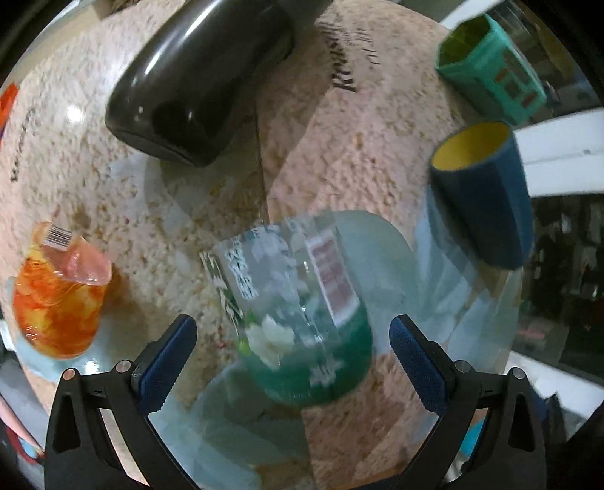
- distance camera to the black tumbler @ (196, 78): 6.6 centimeters
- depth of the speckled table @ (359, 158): 14.3 centimeters
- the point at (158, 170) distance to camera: 11.8 centimeters
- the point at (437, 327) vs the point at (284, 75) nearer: The point at (284, 75)
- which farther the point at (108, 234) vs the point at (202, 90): The point at (108, 234)
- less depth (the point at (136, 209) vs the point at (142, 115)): The point at (142, 115)
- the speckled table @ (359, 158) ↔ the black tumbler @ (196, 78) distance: 11.2 centimeters
